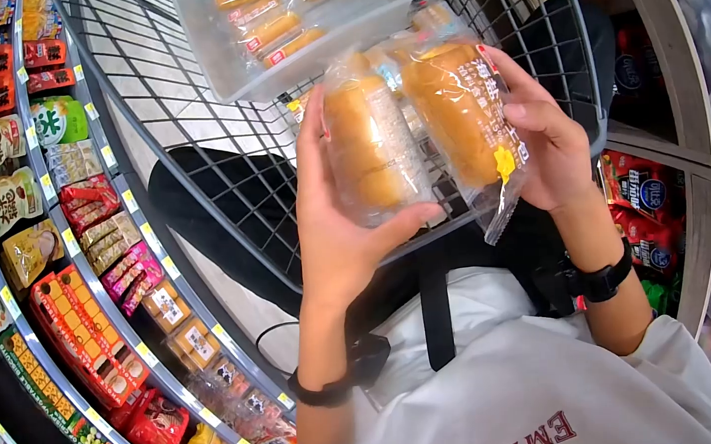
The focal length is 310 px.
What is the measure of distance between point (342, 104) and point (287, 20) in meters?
0.329

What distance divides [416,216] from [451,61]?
0.100 m

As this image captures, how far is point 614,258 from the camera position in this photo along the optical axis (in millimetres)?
205

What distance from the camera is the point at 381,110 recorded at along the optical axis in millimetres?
172

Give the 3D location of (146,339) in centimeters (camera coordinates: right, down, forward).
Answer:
(-157.5, 86.2, 178.7)

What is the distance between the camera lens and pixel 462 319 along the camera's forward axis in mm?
313

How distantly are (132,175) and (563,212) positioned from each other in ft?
4.077

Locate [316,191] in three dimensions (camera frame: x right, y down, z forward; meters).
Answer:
(-0.026, -0.021, 0.206)

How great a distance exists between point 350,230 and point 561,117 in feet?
0.530

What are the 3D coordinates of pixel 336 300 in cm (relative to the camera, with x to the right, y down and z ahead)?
(-1.4, 5.8, 22.4)

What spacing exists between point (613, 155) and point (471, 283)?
43.1 cm

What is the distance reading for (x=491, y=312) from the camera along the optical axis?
310 millimetres

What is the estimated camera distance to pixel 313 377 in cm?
25.0

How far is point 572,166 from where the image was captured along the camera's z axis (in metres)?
0.169

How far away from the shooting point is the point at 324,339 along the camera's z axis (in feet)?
0.775

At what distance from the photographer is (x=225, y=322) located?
3.734ft

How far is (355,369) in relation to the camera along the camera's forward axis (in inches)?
11.19
